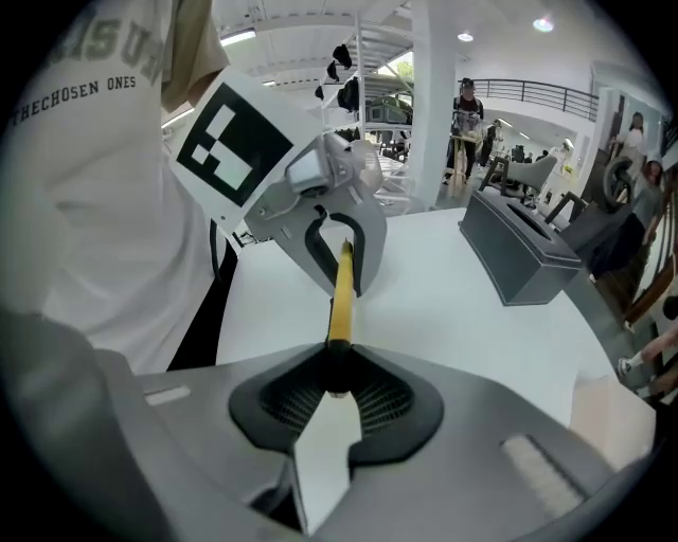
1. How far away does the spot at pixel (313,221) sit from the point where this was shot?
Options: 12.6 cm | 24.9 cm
12.6 cm
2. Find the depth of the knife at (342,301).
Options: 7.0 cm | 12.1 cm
12.1 cm
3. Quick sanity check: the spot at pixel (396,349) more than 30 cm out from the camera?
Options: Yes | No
No
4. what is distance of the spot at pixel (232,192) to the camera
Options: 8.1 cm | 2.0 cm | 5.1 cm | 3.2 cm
8.1 cm
